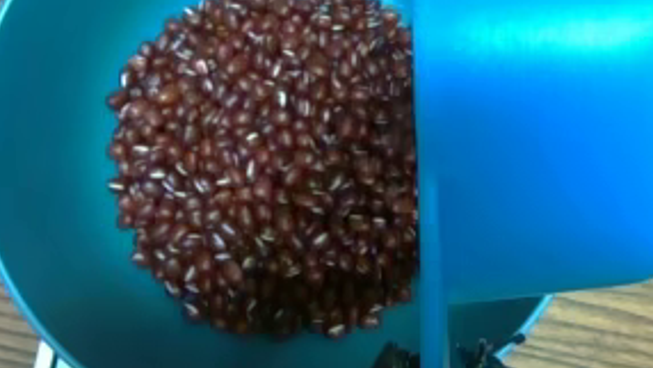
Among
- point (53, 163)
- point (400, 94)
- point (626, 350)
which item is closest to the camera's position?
point (53, 163)

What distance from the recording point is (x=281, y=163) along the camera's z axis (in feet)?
0.802

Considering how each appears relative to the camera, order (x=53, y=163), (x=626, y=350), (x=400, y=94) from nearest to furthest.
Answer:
1. (x=53, y=163)
2. (x=400, y=94)
3. (x=626, y=350)

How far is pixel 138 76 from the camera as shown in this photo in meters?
0.257

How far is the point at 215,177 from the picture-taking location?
0.808 feet

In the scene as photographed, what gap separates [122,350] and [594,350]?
0.607 ft

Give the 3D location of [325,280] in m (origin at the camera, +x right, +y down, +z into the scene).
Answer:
(0.001, 0.031, 0.247)

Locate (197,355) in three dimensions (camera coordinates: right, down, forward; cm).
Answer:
(-3.6, 4.9, 23.0)

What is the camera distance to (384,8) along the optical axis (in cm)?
26.2

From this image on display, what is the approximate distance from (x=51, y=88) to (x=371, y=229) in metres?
0.105

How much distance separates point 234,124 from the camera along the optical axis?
24.8cm

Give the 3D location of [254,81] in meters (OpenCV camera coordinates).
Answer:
(-0.023, -0.034, 0.250)

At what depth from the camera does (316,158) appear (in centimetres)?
24.5

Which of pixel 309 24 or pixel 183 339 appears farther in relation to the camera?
pixel 309 24

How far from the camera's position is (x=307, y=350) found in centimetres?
23.8

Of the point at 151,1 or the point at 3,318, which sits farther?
the point at 3,318

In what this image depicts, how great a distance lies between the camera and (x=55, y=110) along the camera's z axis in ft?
0.770

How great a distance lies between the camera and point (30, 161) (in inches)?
8.80

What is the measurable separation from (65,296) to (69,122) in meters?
0.055

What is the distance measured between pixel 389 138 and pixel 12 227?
11.2cm

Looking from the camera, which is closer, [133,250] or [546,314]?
[133,250]

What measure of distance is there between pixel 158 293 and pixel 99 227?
0.090 ft
